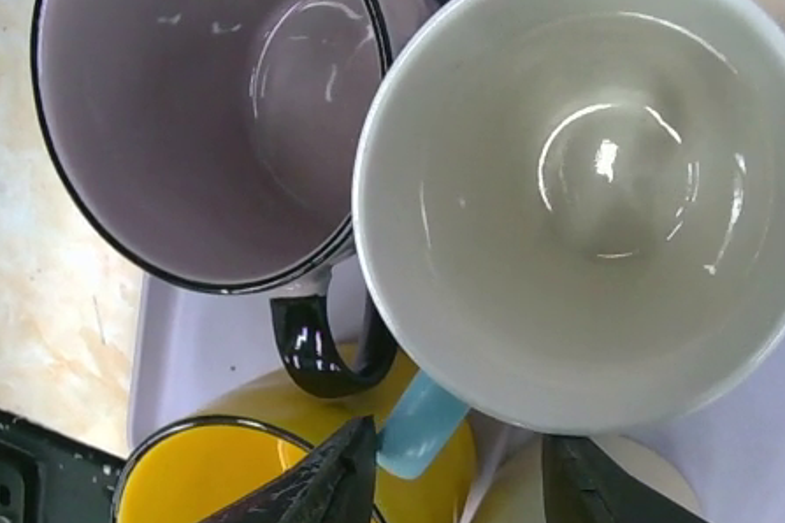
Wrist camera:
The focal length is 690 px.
Input: Current distance from fingertips to the dark cup at x=215, y=50?
Output: The straight-line distance between the gripper tips and the dark cup at x=215, y=50 is 14 centimeters.
Input: How far must the arm move sideways so the gripper is aligned with the white cup at x=596, y=172?
Output: Seen from the wrist camera, the white cup at x=596, y=172 is offset from the fingertips by 4 centimeters right.
Input: What distance separates the white cup at x=596, y=172 from the camera?
Output: From the lens, the white cup at x=596, y=172 is about 19 centimeters away.
